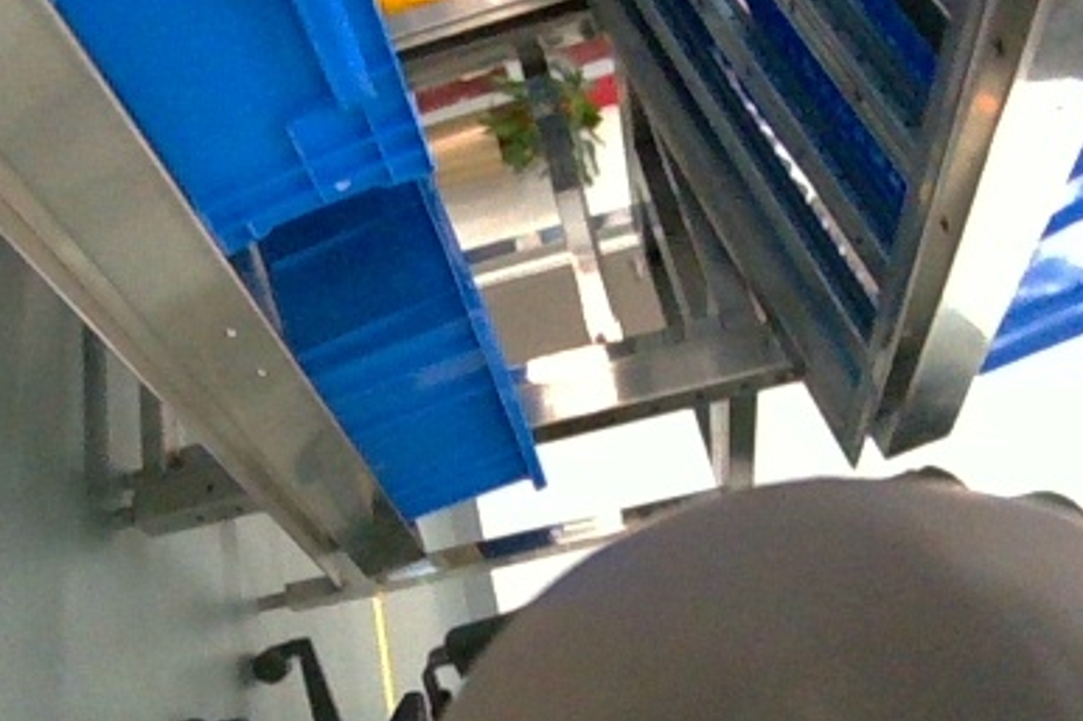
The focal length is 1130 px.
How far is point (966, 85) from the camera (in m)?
0.686
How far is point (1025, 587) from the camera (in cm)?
8.1
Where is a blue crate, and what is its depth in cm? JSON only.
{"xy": [380, 304], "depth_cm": 90.3}
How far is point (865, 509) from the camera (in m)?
0.088
